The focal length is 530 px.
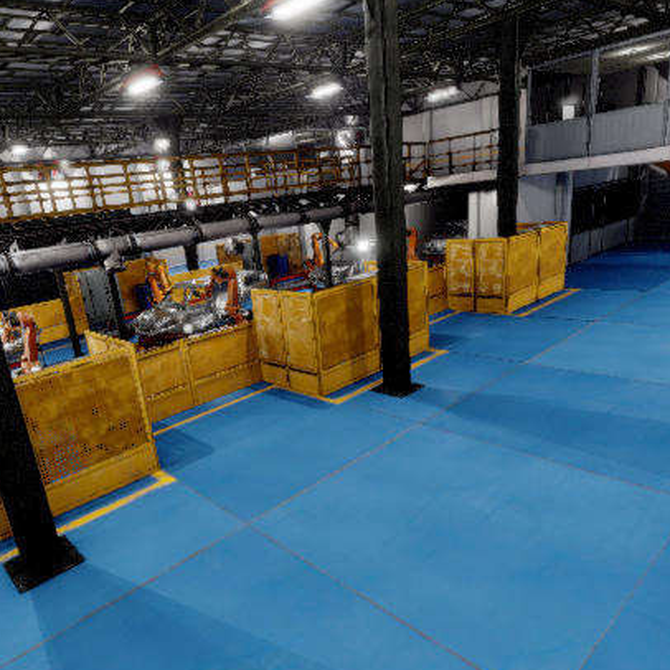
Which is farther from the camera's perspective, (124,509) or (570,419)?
(570,419)

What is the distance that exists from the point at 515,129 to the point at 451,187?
22.0 feet

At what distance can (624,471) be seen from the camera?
7.87 meters

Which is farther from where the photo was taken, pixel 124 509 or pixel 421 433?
pixel 421 433

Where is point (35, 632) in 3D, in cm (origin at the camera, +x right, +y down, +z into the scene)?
(-328, 327, 515)

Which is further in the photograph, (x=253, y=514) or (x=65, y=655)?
(x=253, y=514)

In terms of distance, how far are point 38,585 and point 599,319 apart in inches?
584

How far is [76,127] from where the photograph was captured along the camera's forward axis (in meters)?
28.9

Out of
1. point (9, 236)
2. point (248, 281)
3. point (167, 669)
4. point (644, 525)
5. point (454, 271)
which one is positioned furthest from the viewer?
point (248, 281)

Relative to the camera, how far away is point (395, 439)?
30.2 ft

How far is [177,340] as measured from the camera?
643 inches

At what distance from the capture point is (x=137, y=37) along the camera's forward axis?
14129 millimetres

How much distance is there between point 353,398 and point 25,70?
15.8 meters

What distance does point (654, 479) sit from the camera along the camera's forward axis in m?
7.63

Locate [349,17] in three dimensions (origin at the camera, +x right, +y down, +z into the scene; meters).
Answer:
(0.28, -9.82, 17.60)

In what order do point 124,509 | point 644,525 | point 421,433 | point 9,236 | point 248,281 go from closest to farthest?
1. point 644,525
2. point 124,509
3. point 421,433
4. point 9,236
5. point 248,281

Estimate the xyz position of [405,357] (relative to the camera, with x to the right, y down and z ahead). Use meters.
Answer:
(1.38, 0.52, 11.27)

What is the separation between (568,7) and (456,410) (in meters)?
17.5

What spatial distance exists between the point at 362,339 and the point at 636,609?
25.2ft

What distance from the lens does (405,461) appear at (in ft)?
27.8

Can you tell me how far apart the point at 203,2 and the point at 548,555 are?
13428 mm

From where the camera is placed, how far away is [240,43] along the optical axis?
60.3 ft

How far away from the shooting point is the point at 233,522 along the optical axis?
703 centimetres
